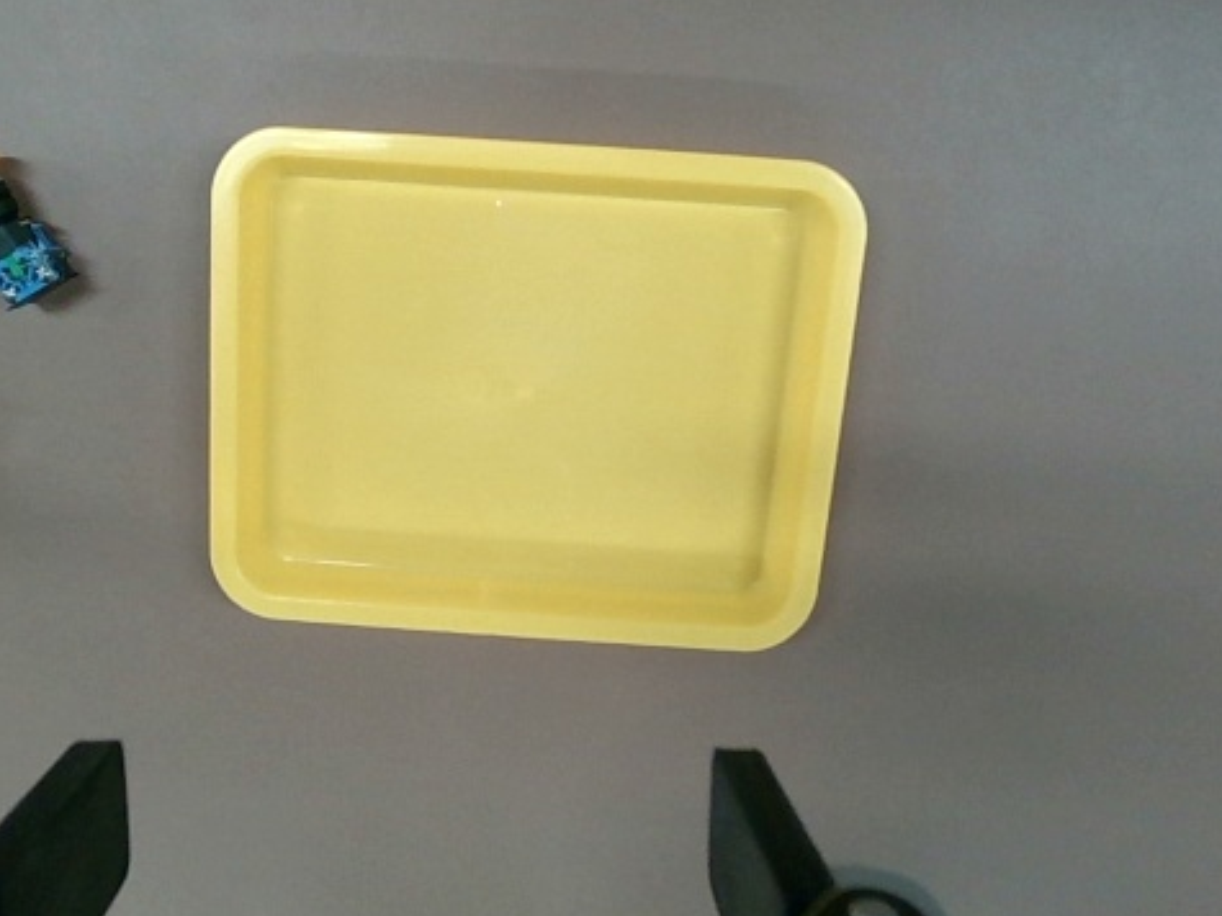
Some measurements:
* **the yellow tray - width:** 33.1 cm
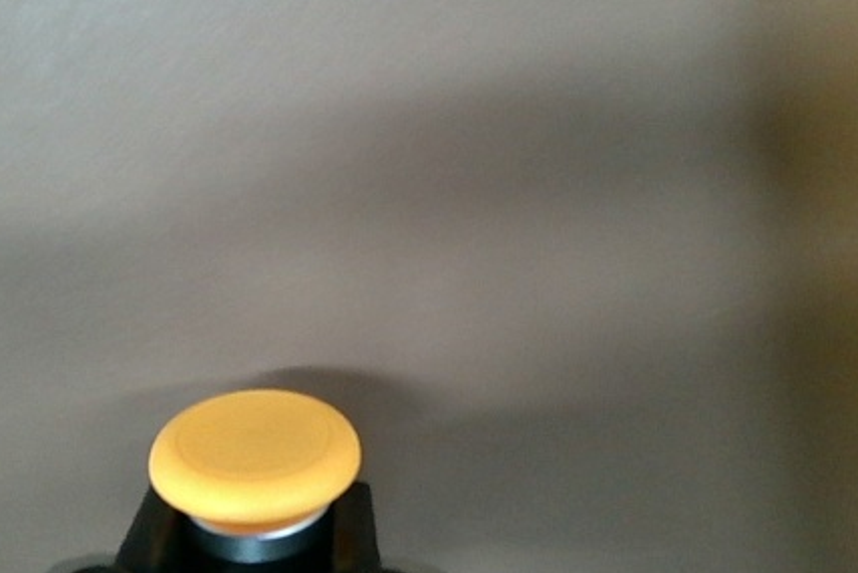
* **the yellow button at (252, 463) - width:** 3.8 cm
